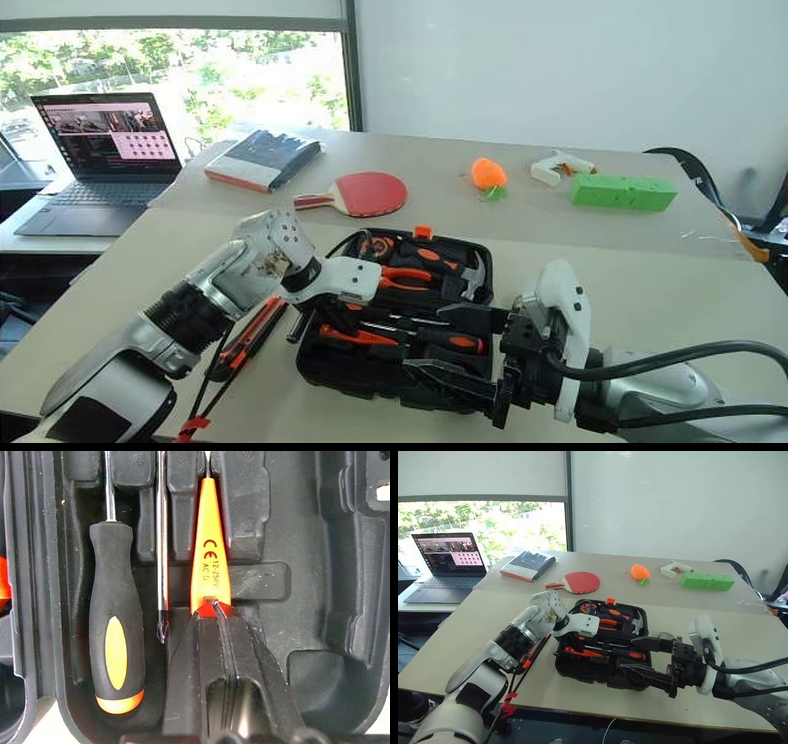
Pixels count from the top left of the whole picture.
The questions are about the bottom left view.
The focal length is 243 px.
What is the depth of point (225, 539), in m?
0.100
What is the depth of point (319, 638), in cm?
11.8
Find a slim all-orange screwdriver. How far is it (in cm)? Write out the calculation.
Position in the image: (208, 548)
Opposite edges: (210, 477), (210, 598)
Span in the image = 598 - 477 = 121 px
Actual span ~ 5.0 cm
Depth = focal length * actual span / span in the image = 243 * 5.0 / 121 = 10.0 cm
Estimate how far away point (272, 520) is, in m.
0.114
